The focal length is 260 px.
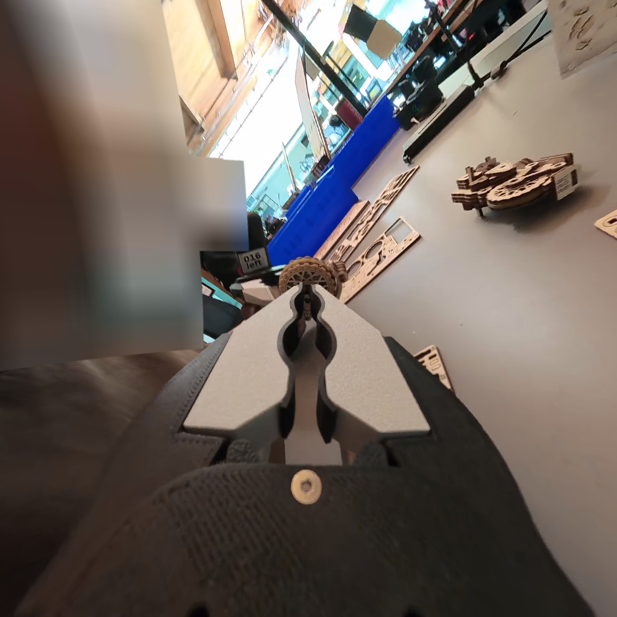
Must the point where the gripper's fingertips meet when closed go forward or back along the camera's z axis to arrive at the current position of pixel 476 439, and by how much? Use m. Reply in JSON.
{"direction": "back", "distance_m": 0.090}

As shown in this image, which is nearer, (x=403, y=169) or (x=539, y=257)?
(x=539, y=257)

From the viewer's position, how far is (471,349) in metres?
0.156

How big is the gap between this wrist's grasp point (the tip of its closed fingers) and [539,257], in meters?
0.142

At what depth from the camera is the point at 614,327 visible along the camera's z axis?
4.31 inches

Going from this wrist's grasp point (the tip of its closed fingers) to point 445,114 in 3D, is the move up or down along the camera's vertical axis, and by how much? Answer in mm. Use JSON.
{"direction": "up", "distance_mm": 325}

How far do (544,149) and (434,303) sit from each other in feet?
0.523

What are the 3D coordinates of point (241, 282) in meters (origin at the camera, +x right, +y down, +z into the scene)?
(-0.087, -0.034, 0.334)

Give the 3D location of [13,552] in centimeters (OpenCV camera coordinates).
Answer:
(-14.5, 11.9, 12.7)

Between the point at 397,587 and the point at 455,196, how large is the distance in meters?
0.265

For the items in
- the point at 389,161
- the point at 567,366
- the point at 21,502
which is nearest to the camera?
the point at 567,366

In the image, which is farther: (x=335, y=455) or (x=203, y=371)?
(x=335, y=455)

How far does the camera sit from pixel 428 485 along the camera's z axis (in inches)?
1.98

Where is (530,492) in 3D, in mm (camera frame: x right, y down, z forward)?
(85, 71, 100)

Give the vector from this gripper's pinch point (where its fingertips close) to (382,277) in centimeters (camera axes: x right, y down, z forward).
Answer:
(8.7, -2.2, 15.4)

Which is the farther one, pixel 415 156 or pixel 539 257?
pixel 415 156

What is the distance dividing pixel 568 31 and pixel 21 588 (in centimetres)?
52.4

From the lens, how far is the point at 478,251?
0.203 metres

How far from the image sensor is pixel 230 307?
1.737 m

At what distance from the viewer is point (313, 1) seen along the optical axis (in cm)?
493.0

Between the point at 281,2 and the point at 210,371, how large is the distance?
23.828ft

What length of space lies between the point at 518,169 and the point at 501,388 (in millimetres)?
168

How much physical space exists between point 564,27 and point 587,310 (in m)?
0.277

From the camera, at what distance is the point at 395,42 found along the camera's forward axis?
211.1 centimetres

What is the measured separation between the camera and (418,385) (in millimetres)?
75

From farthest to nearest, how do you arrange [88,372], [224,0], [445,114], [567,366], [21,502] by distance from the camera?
[224,0] → [445,114] → [88,372] → [21,502] → [567,366]

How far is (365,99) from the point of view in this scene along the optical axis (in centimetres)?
436.6
